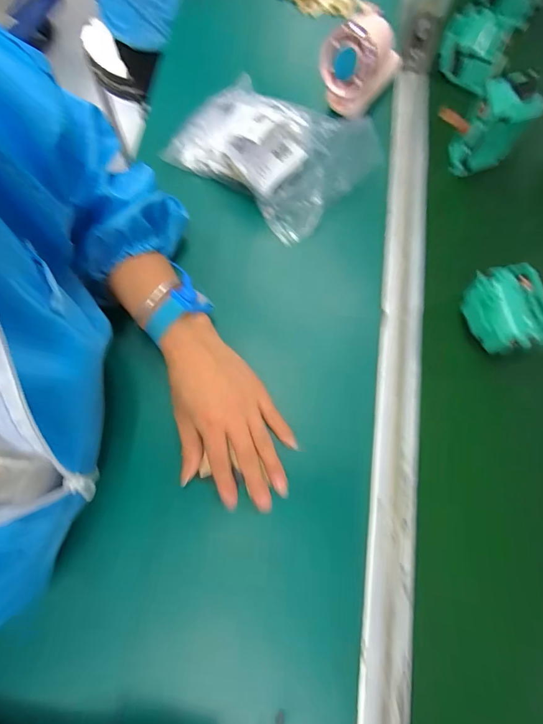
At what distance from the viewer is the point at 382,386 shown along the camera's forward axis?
34.8 centimetres

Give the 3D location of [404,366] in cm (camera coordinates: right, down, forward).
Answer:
(12.7, 0.6, 34.8)

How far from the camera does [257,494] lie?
0.30 metres

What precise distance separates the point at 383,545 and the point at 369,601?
0.05 meters

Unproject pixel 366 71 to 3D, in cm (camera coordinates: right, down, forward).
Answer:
(9.8, -30.0, 38.5)

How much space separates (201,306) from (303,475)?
0.771 ft

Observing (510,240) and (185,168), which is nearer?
(185,168)

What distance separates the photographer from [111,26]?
2.244 feet

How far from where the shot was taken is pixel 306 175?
0.37 m

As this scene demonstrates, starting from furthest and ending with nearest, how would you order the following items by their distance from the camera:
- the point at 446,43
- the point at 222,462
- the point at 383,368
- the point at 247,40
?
the point at 247,40 → the point at 446,43 → the point at 383,368 → the point at 222,462

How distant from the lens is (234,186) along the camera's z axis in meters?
0.40

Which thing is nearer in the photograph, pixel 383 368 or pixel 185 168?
pixel 383 368

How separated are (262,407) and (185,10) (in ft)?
2.44

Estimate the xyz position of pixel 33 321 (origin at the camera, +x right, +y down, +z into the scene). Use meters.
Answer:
(-0.131, -0.021, 0.190)

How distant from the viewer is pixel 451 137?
0.45m

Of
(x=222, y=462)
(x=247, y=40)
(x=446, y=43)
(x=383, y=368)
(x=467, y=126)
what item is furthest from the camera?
(x=247, y=40)

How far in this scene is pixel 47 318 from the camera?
19.8 centimetres

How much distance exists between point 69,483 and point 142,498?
0.20 metres

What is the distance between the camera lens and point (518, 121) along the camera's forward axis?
1.225 feet

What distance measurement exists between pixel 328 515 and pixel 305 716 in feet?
0.56

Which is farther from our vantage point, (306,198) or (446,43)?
(446,43)

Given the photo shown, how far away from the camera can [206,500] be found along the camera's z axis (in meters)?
0.41
